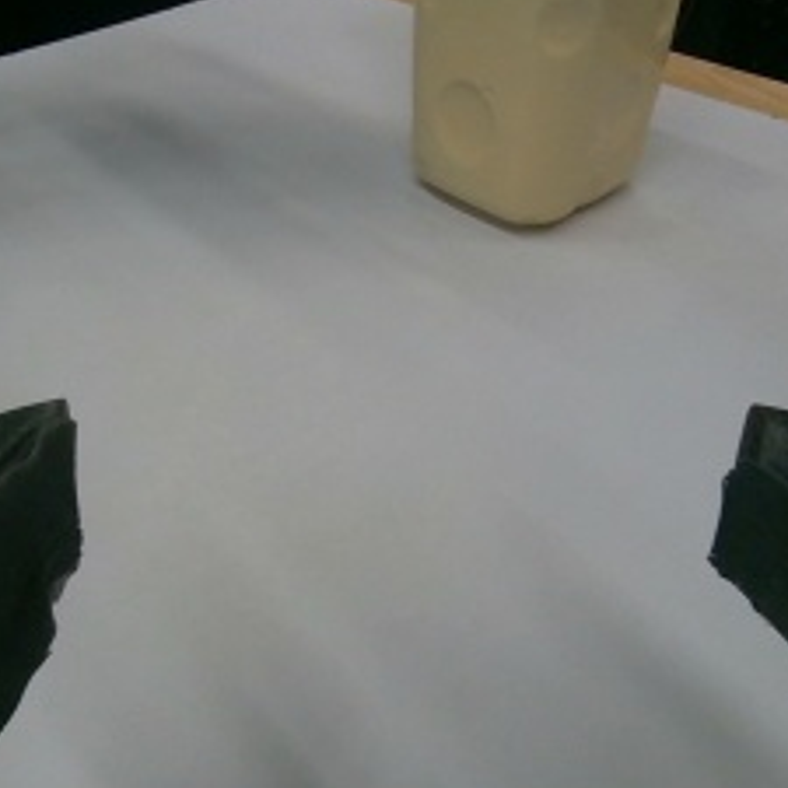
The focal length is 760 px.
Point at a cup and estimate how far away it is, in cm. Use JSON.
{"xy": [541, 92], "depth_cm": 27.5}
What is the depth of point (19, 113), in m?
0.443
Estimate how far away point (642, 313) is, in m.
0.277
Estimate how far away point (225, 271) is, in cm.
31.2
